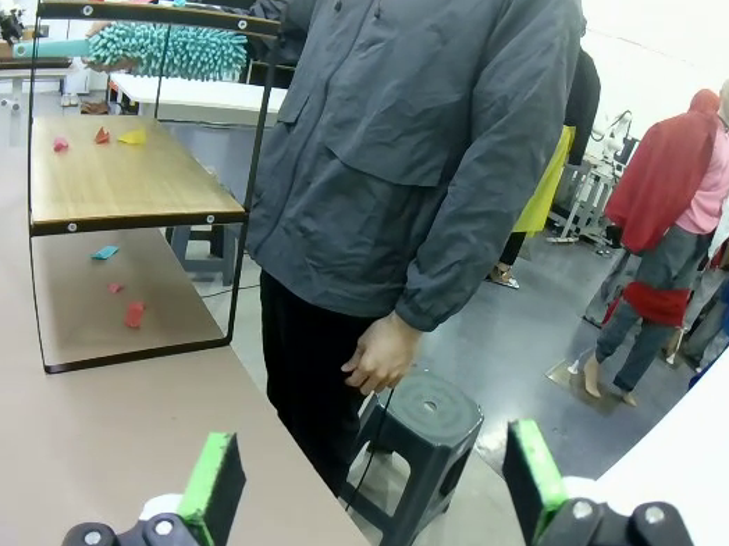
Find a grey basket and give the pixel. This photo doesn't show any grey basket.
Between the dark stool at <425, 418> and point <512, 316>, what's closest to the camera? Looks like the dark stool at <425, 418>.
